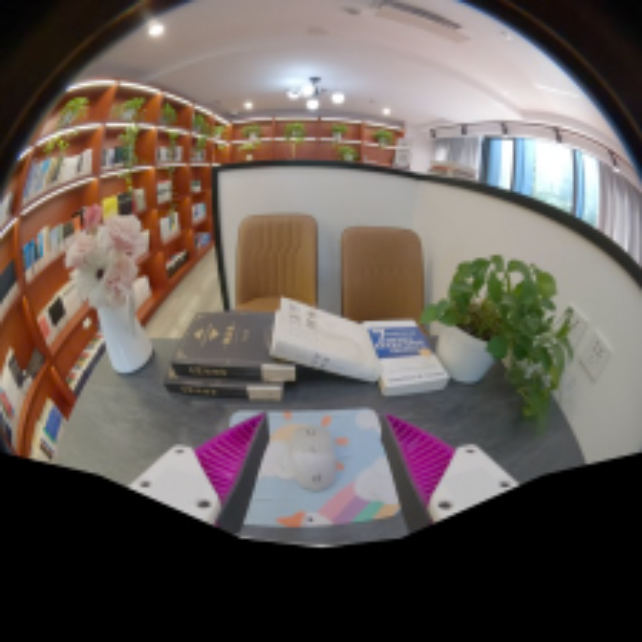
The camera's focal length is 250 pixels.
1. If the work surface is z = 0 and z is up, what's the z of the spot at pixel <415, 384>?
2.3 centimeters.
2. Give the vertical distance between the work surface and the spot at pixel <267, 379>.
3.4 centimeters.
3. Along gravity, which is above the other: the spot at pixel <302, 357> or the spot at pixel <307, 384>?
The spot at pixel <302, 357>.
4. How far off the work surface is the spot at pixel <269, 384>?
3.0 centimeters.
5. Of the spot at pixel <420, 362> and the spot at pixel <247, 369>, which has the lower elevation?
The spot at pixel <420, 362>.
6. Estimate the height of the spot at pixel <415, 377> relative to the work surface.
3.0 centimeters.
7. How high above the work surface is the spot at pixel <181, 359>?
6.7 centimeters.
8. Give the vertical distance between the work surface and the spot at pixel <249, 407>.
0.0 centimeters.
